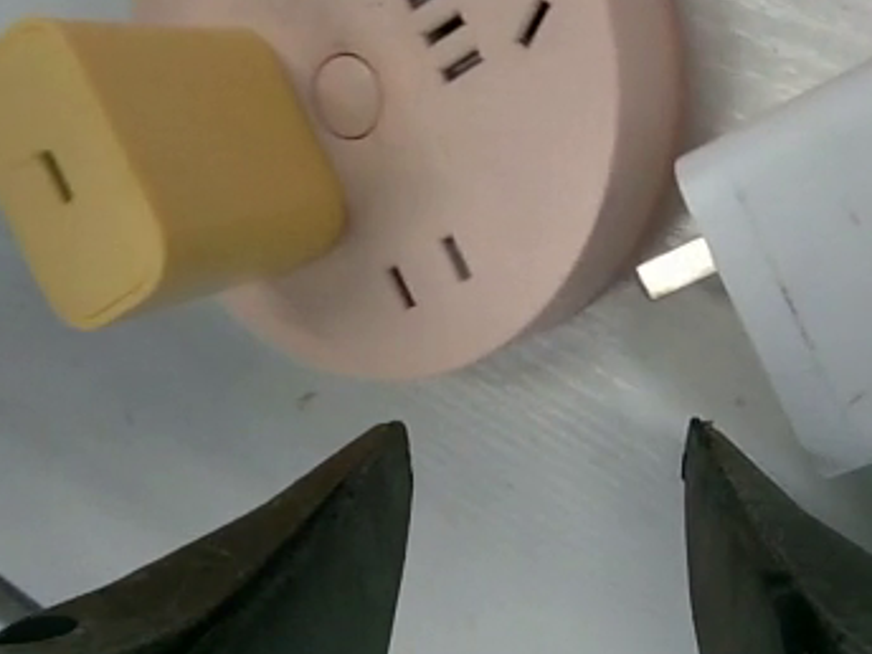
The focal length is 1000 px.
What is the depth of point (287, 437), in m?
0.228
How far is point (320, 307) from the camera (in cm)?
17.8
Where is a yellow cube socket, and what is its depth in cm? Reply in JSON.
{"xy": [155, 160], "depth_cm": 13.9}
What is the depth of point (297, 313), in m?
0.181
